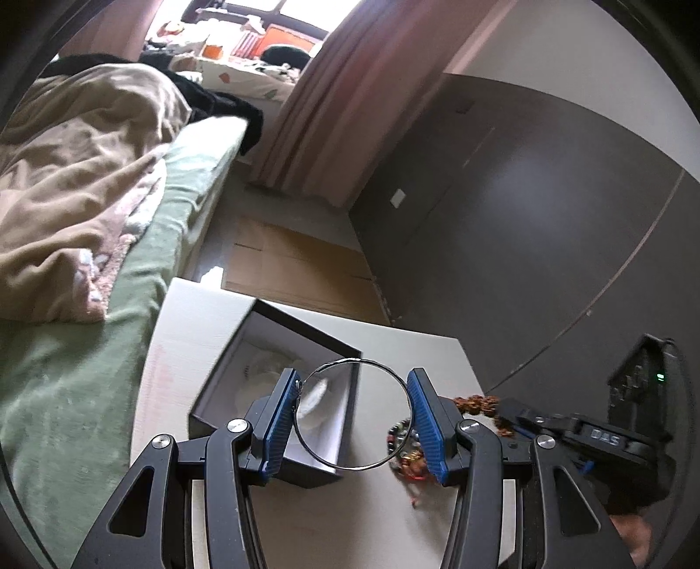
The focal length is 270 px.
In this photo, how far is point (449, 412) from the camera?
85 millimetres

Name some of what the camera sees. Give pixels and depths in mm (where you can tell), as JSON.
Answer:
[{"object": "brown bracelet", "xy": [476, 402]}, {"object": "dark wall", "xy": [525, 218], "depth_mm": 686}, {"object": "open black box", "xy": [306, 332], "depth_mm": 227}, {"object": "thin silver bangle", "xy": [376, 364]}]

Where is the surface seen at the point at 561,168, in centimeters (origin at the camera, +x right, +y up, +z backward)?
(65.2, 42.3, -57.0)

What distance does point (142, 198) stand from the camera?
0.270 meters

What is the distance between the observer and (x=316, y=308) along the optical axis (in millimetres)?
1006

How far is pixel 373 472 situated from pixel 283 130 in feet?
4.889

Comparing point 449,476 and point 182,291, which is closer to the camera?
point 449,476

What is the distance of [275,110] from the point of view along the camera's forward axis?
3.778ft

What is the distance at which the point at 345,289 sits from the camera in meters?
1.178

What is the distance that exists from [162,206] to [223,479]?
1.348ft

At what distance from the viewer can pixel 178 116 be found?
381 mm

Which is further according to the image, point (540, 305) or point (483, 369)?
point (483, 369)

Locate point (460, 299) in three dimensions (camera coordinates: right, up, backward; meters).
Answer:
(0.368, 0.017, -0.870)

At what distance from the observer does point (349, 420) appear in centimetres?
18.6

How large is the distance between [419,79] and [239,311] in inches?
61.44

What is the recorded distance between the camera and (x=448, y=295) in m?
0.920

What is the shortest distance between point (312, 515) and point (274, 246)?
43.33 inches

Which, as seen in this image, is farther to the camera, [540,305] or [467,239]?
[467,239]
